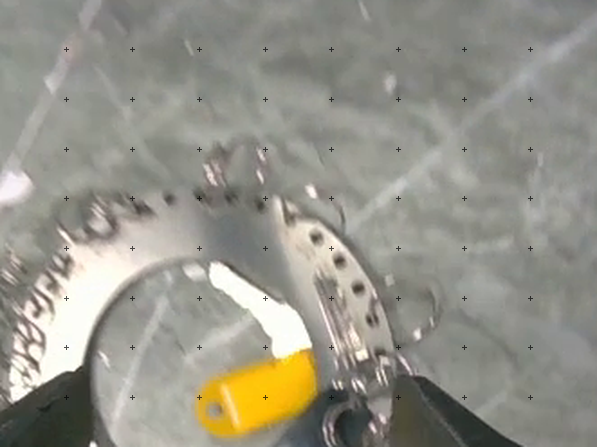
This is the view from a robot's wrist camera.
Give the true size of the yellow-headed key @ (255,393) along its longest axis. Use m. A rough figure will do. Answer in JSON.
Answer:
{"value_m": 0.04}
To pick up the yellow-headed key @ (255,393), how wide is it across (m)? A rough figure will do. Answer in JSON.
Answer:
{"value_m": 0.02}
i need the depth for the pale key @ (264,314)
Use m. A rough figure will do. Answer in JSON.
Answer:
{"value_m": 0.28}
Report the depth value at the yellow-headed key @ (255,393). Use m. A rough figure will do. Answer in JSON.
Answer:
{"value_m": 0.26}
